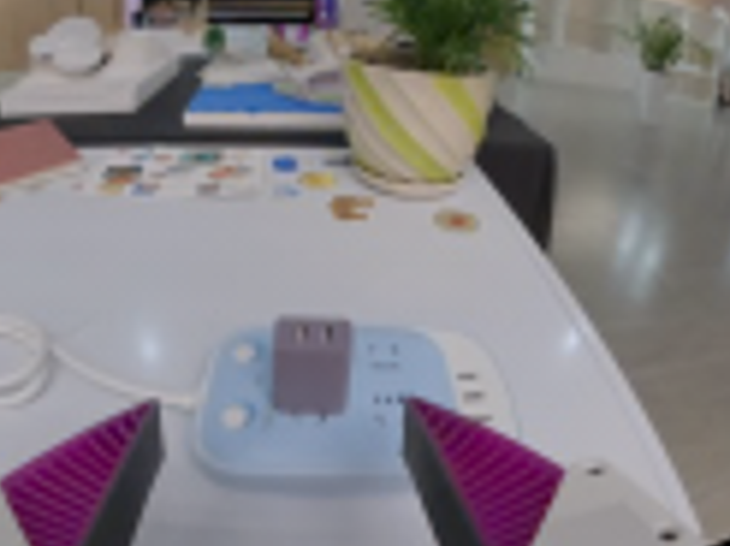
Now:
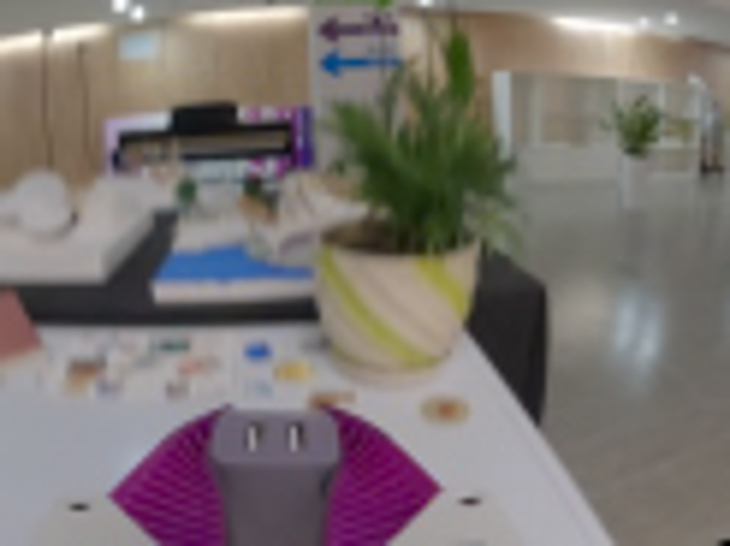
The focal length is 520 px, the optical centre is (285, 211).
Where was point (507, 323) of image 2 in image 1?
[517, 170]
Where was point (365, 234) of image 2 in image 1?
[389, 53]
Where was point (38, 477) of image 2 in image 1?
[78, 258]
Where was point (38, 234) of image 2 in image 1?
[70, 72]
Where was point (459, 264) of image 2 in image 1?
[475, 86]
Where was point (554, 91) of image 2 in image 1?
out of view
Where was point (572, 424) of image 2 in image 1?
hidden
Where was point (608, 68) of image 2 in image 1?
out of view
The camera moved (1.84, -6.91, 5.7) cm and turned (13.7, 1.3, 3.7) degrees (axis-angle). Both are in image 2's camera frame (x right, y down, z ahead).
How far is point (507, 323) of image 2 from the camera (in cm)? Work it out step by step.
Match in image 1: (517, 170)
Lens distortion: too large to triangulate
Depth ≈ 78.6 cm
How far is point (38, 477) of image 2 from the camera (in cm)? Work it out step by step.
Match in image 1: (78, 258)
Lens distortion: too large to triangulate
Depth ≈ 36.8 cm
